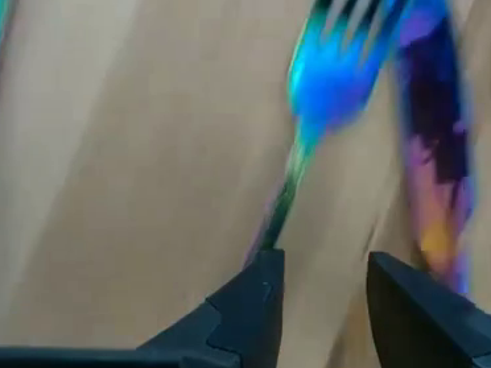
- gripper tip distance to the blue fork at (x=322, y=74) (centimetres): 5.3
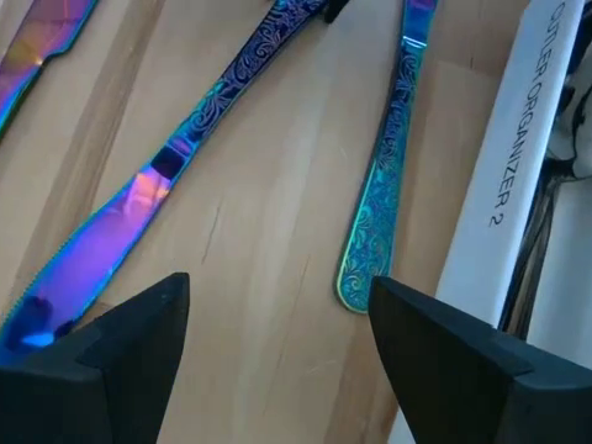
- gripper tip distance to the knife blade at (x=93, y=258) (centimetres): 6.5
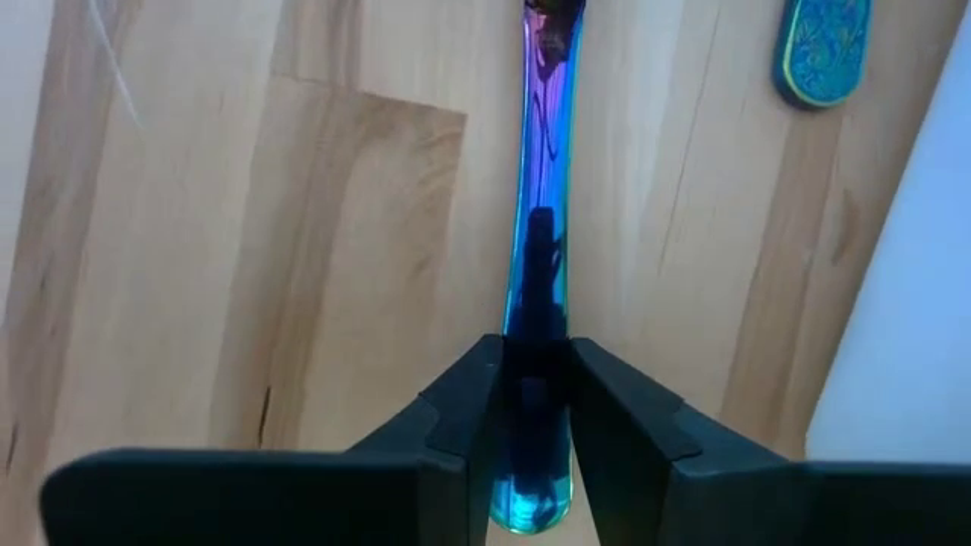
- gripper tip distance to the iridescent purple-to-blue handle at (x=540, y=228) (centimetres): 3.0
